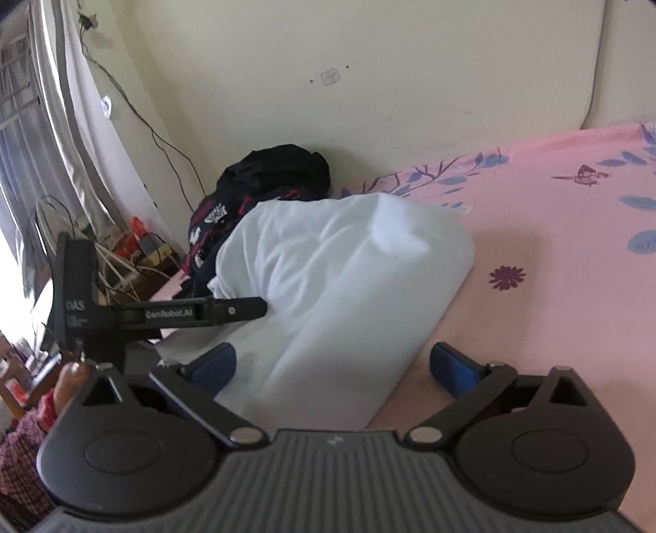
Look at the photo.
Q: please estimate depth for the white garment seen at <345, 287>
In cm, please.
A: Around 15.9 centimeters.
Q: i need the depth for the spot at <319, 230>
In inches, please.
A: The spot at <319, 230> sits about 9.1 inches away.
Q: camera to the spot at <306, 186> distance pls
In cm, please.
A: 50.0 centimeters from the camera.
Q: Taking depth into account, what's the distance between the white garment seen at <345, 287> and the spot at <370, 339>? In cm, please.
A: 3.1 centimeters or so.
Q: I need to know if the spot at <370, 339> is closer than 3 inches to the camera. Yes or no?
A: No
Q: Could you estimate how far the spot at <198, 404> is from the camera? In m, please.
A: The depth is 0.066 meters.
